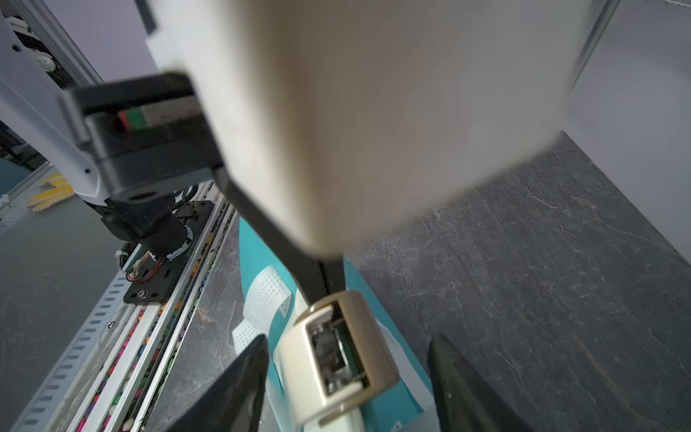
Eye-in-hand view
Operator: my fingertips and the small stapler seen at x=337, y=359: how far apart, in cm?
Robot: 1.9 centimeters
